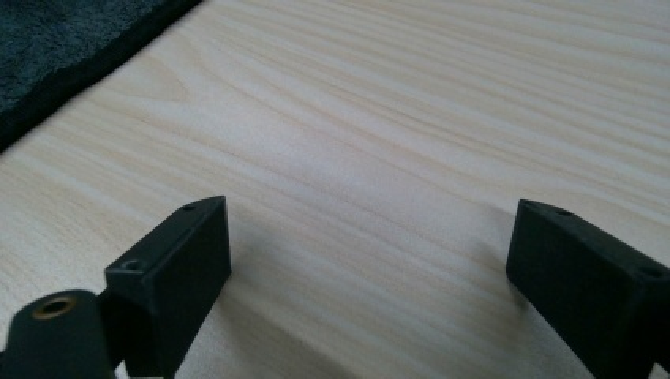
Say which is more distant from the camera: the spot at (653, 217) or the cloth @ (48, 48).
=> The more distant is the cloth @ (48, 48).
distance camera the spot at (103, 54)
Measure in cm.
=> Looks like 14.1 cm.
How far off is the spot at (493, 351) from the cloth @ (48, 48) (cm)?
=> Roughly 19.7 cm.
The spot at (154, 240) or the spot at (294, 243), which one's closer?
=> I'd say the spot at (154, 240).
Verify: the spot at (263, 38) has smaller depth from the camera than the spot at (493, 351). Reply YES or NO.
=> NO
